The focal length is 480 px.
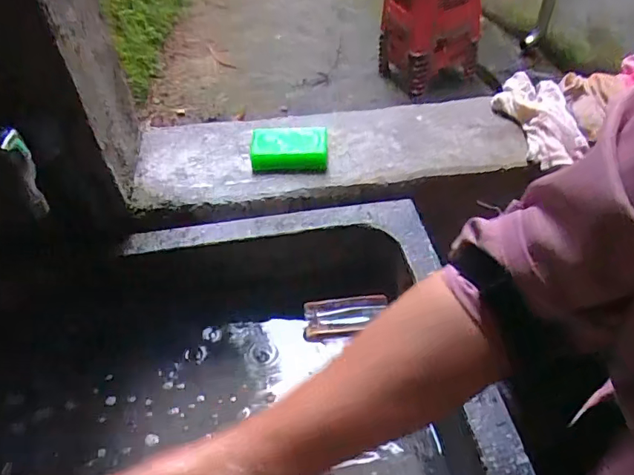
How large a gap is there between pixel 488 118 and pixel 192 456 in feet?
2.177

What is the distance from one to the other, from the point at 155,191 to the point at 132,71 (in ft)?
7.411

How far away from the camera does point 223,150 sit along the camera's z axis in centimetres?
72.5

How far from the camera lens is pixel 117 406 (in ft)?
1.865

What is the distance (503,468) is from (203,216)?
1.489ft

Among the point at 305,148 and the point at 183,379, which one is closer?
the point at 183,379

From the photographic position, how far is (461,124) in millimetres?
751

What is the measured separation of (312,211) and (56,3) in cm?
36.5

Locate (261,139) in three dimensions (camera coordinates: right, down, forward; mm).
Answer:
(-77, -136, 676)

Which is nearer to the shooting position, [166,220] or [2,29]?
[2,29]

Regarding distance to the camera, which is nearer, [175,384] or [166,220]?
[175,384]

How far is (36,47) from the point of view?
0.455 metres

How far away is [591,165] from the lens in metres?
0.233

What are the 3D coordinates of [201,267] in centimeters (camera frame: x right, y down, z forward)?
(-15.3, 4.0, 64.1)

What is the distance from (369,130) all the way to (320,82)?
80.22 inches

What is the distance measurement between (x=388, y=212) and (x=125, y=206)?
0.346 m

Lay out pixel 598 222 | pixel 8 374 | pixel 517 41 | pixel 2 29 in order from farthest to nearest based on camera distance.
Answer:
pixel 517 41
pixel 8 374
pixel 2 29
pixel 598 222

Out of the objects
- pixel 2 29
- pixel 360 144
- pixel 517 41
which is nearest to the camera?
pixel 2 29

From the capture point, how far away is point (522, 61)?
2487 mm

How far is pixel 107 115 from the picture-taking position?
595mm

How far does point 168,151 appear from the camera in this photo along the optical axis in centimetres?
71.6

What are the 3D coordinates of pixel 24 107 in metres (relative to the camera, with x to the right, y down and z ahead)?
(-0.292, -0.129, 0.484)

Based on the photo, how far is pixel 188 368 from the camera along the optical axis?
0.600 metres
